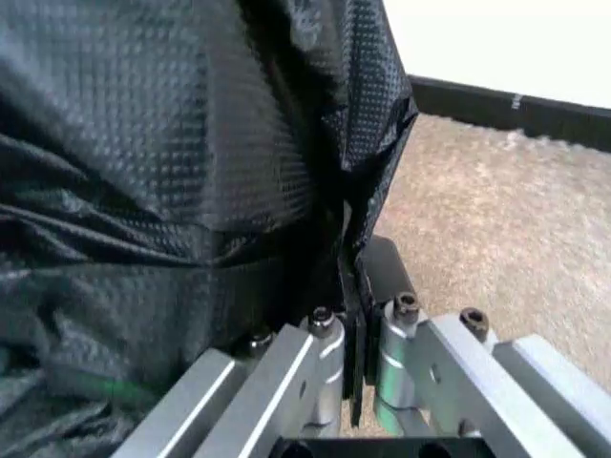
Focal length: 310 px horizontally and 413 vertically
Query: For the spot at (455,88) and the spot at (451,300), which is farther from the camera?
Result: The farther one is the spot at (455,88).
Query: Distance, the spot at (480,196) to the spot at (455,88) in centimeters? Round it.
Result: They're about 13 cm apart.
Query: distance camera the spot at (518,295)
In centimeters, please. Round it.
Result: Roughly 39 cm from the viewpoint.
